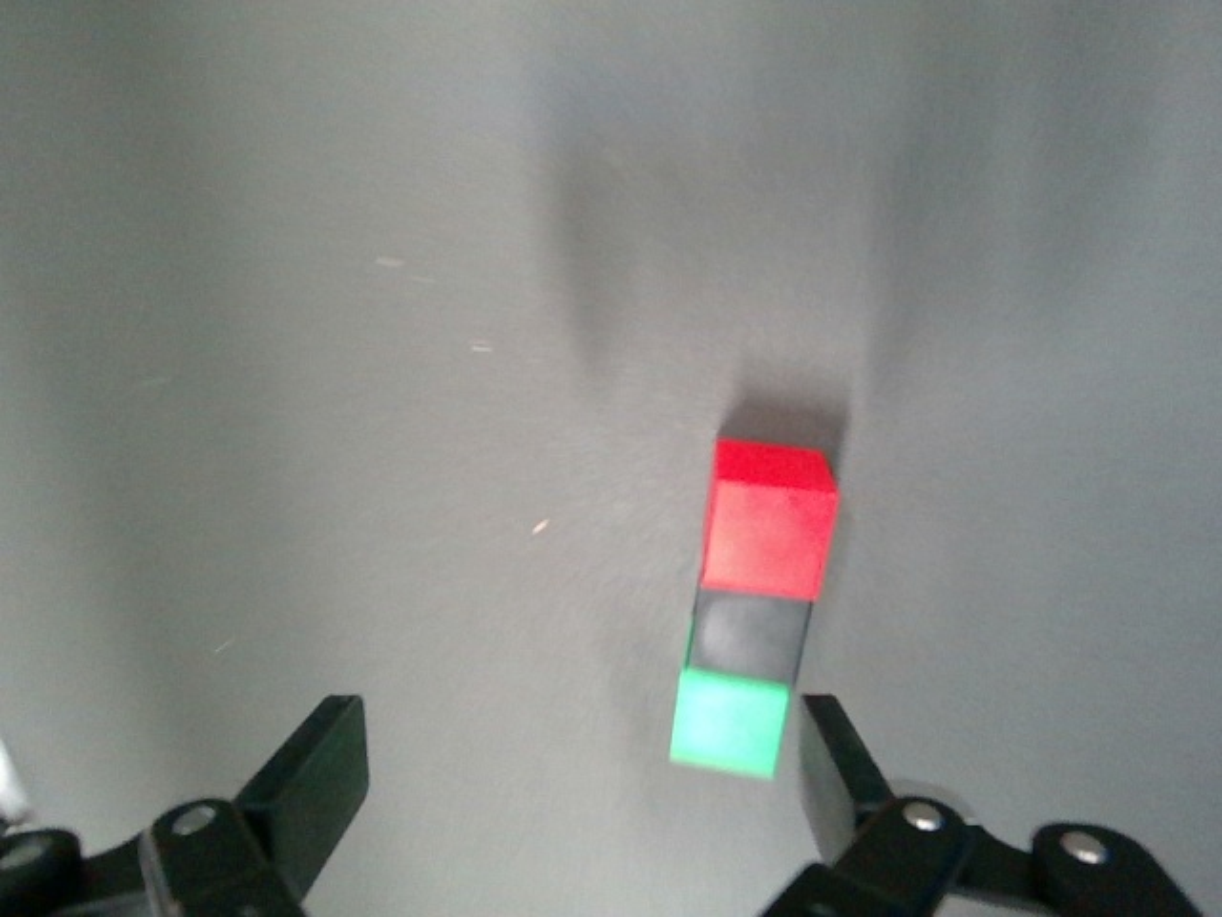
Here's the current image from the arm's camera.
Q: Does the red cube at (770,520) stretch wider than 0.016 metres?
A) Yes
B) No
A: A
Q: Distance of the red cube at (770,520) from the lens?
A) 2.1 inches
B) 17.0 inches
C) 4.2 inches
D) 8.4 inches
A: D
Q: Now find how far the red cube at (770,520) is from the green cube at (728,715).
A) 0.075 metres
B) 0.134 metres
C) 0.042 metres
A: A
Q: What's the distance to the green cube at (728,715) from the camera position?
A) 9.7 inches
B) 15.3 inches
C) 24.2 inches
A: A
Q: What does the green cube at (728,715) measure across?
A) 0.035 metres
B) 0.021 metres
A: A
